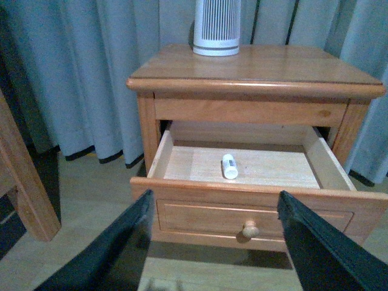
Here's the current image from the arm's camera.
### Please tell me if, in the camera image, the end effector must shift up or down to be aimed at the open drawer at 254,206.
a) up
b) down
b)

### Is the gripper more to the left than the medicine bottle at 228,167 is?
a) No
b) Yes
b)

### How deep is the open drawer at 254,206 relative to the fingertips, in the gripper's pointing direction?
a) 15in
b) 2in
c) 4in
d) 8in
d)

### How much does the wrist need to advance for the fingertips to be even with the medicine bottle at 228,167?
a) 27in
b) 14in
b)

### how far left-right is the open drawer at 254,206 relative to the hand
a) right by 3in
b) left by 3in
a)

